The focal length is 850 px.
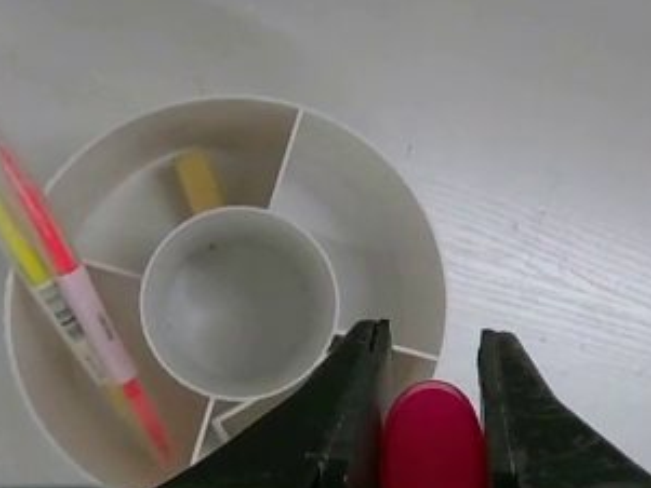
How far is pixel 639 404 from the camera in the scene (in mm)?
409

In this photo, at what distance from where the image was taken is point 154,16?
0.403 m

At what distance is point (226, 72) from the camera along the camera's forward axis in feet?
1.326

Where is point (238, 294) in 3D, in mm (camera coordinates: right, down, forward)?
(-28, 17, 296)

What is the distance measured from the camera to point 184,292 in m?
0.291

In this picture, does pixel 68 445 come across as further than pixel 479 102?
No

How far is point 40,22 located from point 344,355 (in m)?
0.323

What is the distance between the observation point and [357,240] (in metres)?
0.333

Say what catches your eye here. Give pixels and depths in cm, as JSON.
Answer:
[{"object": "pink pen", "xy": [70, 288], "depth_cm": 29.1}, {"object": "round white divided bowl", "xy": [394, 232], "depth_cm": 32.2}, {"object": "tan block", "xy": [197, 180], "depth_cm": 35.3}]

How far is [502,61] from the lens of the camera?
1.375 feet

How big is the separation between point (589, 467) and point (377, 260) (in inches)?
9.87

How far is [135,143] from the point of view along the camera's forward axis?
0.324 m

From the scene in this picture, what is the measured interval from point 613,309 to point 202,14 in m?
0.244

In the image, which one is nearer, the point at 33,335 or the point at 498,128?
the point at 33,335

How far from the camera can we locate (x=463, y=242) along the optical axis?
0.408 m

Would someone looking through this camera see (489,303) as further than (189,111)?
Yes

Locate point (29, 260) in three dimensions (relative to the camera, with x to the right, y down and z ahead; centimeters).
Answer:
(-9.3, 0.5, 29.0)

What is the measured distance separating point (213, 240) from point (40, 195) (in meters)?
0.053
